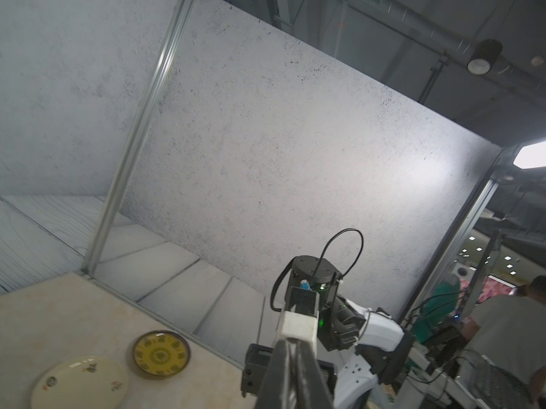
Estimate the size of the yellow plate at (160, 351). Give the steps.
Physical span ~ 14.7 cm
Edge pixels: (133, 348), (189, 358)
Span in pixels = sqrt((189 - 133)**2 + (358 - 348)**2) = 57 px
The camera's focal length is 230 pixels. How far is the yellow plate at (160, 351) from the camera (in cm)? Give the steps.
Distance from the camera = focal length * physical span / span in pixels = 230 * 14.7 / 57 = 59.3 cm
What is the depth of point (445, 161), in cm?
67.8
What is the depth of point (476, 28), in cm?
197.6
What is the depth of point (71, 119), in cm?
56.0
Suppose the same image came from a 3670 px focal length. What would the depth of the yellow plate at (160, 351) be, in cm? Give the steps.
Distance from the camera = focal length * physical span / span in pixels = 3670 * 14.7 / 57 = 946.5 cm
